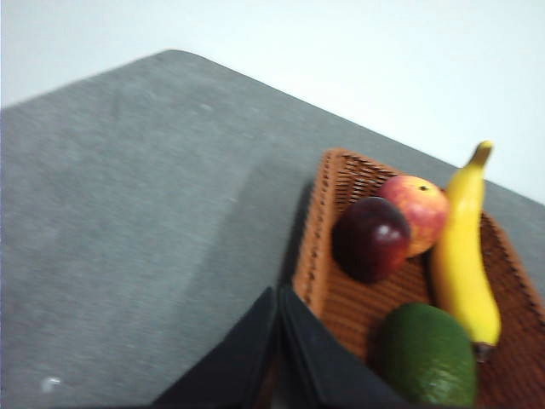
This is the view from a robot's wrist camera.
1. If the image were mistakenly rotated a full 360 degrees, which side of centre would the banana land on, left or right?
right
2. Suppose you list the objects from nearest to farthest relative to the camera. Is the avocado listed later than the banana?
no
3. If someone who confuses left with right were asked to point at the object on the left here, which would they point at, the dark red fruit at (x=371, y=238) or the banana?
the banana
4. Which edge of the photo, right or left, is the dark red fruit at (x=371, y=238) nearer to?
right
5. A robot reported the banana as the less distant object compared with the avocado. Was that report accurate?
no
6. Answer false or true: in the wrist camera view, the gripper is to the right of the avocado.
false
